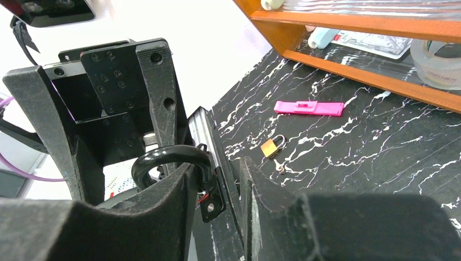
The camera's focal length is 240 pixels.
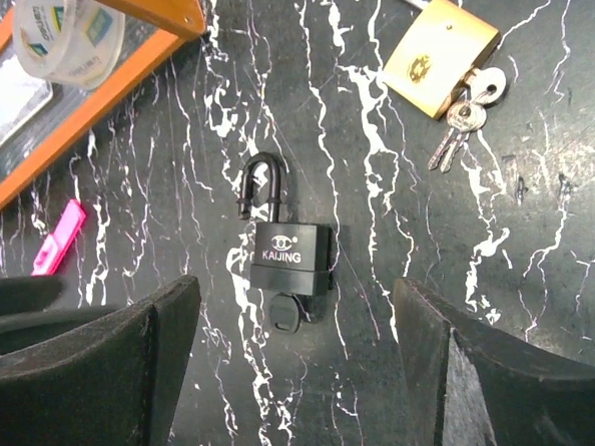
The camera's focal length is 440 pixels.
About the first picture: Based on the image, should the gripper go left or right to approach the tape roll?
right
